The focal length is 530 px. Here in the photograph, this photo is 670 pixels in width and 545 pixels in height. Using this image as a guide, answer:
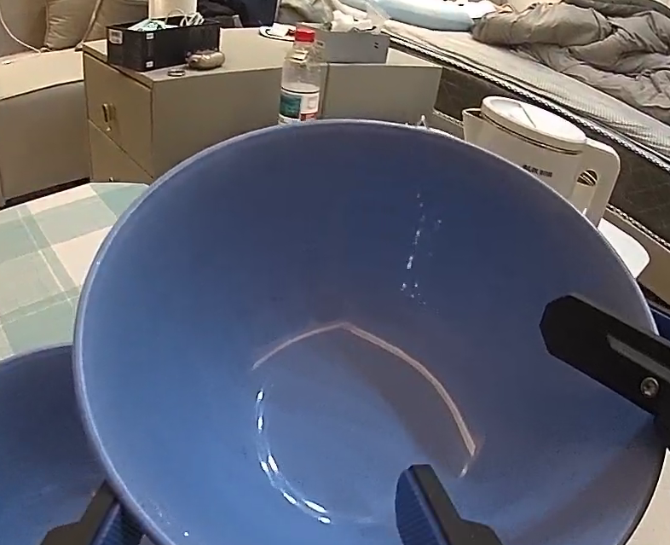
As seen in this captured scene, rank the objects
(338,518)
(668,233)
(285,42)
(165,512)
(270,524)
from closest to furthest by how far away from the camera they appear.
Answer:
(165,512)
(270,524)
(338,518)
(285,42)
(668,233)

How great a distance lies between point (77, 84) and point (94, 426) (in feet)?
4.450

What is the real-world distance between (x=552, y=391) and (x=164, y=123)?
78.7 centimetres

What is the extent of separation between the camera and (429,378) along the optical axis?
201 millimetres

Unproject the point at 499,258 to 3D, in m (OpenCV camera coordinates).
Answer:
(0.062, -0.006, 0.191)

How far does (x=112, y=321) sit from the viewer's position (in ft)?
0.421

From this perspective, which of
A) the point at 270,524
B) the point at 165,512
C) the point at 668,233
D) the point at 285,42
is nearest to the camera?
the point at 165,512

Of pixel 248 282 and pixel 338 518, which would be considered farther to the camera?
pixel 248 282

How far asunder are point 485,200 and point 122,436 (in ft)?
0.487

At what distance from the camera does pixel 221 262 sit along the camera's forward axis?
0.176m

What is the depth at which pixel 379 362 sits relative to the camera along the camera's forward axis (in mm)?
204

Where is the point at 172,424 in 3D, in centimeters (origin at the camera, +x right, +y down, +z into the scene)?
(-4.4, 4.1, 13.5)

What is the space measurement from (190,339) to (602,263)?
14.0 centimetres

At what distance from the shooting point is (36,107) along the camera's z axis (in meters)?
1.146

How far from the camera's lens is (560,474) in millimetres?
143

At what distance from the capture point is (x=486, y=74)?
1488 millimetres

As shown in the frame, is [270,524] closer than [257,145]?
Yes

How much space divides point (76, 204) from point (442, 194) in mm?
444

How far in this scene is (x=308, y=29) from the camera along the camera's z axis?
0.780 m

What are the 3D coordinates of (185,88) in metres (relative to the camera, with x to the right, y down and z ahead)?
(-0.235, -0.307, 0.796)

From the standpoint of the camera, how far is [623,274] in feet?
0.511

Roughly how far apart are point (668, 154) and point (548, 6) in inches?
42.76

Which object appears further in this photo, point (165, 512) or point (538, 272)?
point (538, 272)
